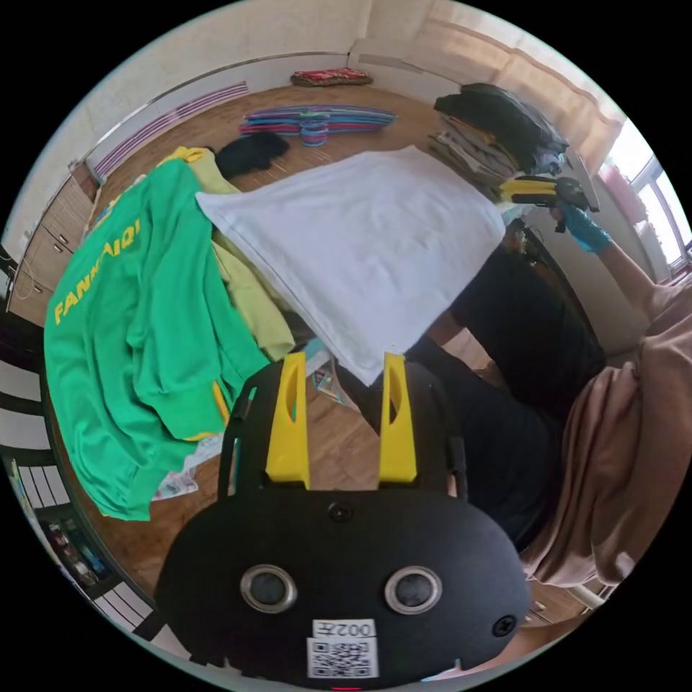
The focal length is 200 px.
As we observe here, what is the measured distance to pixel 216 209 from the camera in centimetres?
22.4

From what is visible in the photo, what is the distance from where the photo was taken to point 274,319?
0.22m

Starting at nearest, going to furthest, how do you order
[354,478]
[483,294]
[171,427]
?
[171,427]
[483,294]
[354,478]

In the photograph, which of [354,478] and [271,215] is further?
[354,478]

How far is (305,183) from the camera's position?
31.0 cm

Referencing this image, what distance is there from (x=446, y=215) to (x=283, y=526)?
47.4 cm

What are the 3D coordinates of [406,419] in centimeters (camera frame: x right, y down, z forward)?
(2.4, 2.7, 7.8)

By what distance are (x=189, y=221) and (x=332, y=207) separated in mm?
229

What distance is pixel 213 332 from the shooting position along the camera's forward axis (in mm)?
187

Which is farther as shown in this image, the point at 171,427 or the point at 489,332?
the point at 489,332

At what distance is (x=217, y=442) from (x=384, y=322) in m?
0.42

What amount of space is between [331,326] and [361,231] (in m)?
0.18

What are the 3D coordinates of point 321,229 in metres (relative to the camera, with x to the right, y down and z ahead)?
(-0.039, -0.181, 0.268)

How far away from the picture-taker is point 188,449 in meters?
0.20

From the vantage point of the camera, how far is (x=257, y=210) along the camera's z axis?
0.793ft

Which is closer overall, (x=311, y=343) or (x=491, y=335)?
(x=311, y=343)

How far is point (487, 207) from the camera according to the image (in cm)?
37.7

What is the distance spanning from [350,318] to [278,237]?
148mm

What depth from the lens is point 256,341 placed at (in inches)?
8.18

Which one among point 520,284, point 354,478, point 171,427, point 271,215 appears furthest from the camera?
point 354,478

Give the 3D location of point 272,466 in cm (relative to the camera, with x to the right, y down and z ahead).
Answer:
(-2.7, 4.0, 6.2)

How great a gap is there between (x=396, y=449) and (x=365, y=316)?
0.19 m

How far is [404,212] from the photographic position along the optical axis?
0.31 meters
